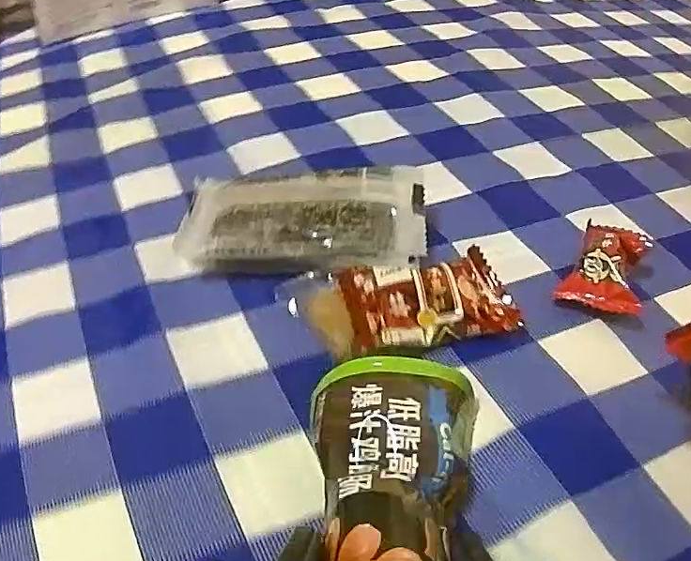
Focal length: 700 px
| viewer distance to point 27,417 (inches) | 7.8 |
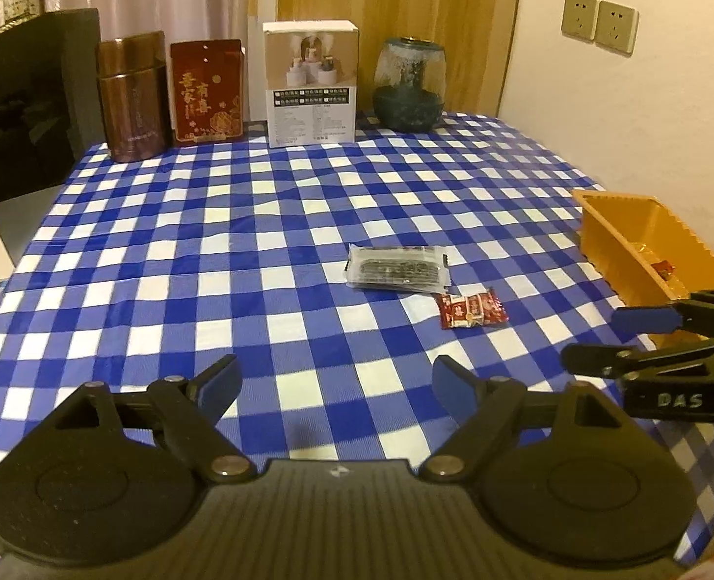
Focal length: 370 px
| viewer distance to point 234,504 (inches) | 2.0 |
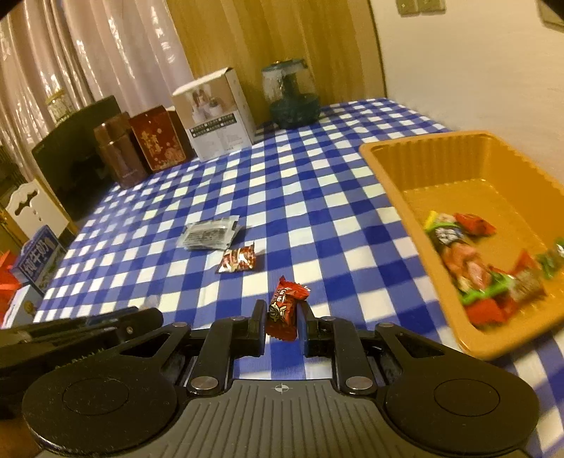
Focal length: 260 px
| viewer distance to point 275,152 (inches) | 19.9 |
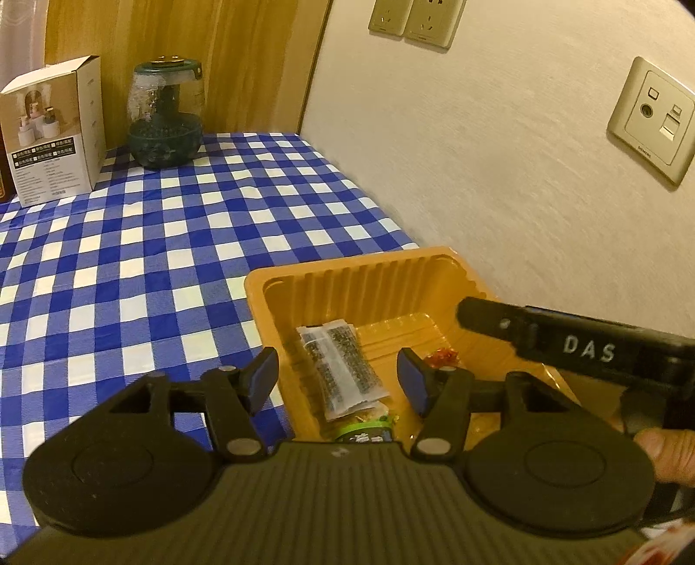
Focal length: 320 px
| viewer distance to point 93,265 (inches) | 10.7 |
